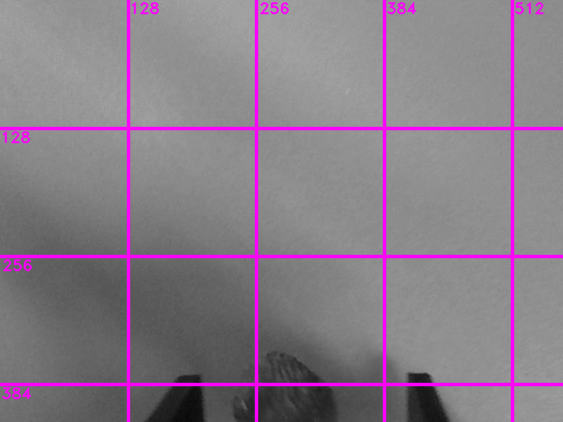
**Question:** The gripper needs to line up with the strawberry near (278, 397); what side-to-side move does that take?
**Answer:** 0.9 cm to the left

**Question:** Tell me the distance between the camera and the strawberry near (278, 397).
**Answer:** 16.6 cm

